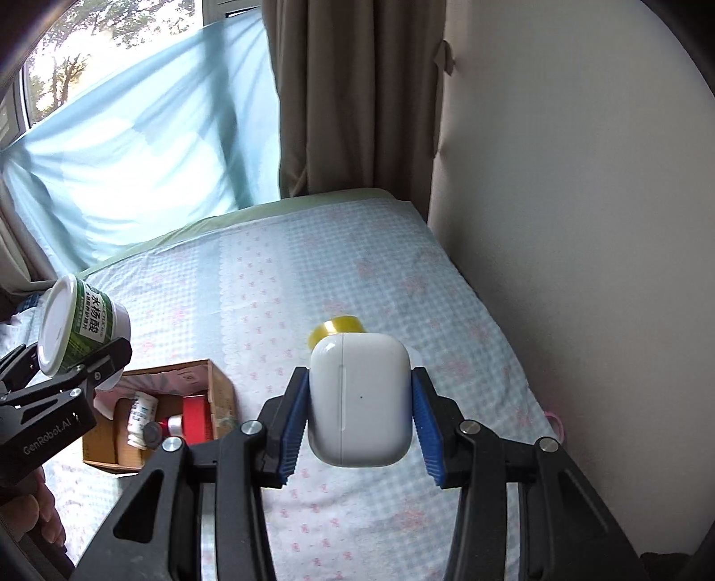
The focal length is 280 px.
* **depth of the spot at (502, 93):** 41.3 centimetres
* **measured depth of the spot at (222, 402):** 35.8 centimetres
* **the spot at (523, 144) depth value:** 43.3 centimetres
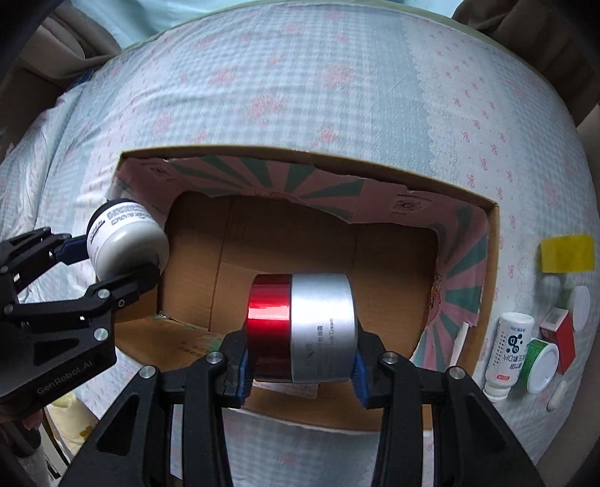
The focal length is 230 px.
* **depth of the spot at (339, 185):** 15.3 centimetres
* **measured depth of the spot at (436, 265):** 19.6 centimetres
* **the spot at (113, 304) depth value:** 9.2 centimetres
